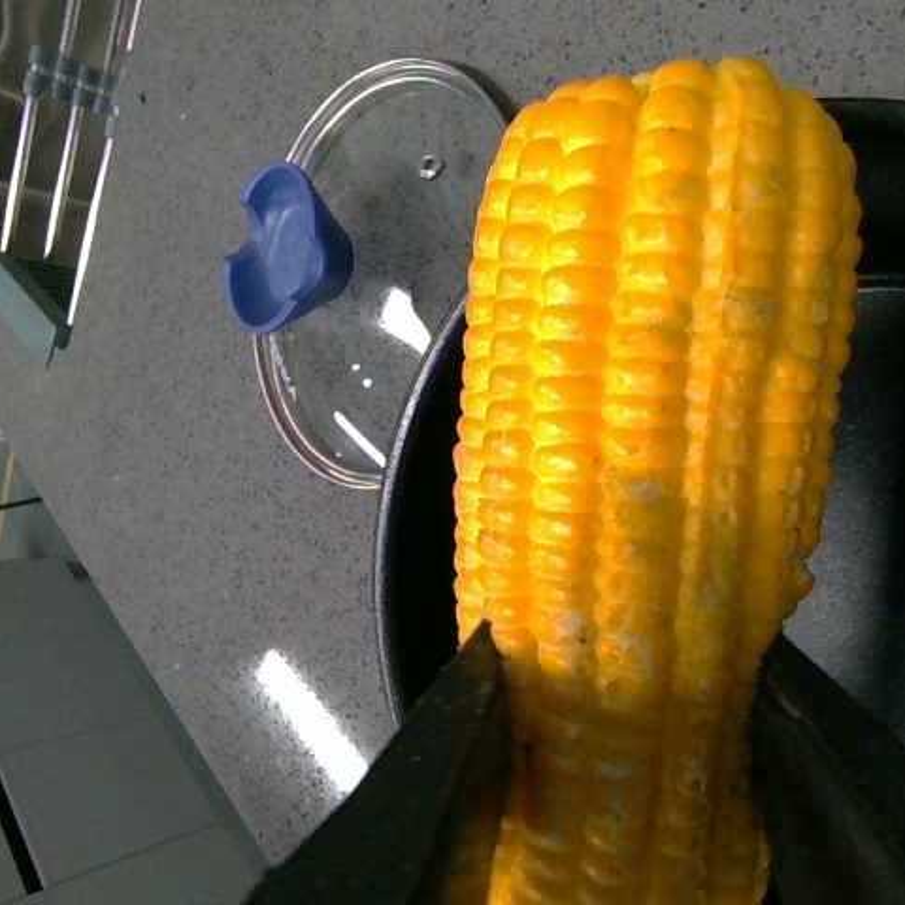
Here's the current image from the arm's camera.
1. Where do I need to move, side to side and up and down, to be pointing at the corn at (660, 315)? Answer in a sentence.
In its own frame, the gripper should go toward the corn by 0.5 cm right and 4.2 cm up.
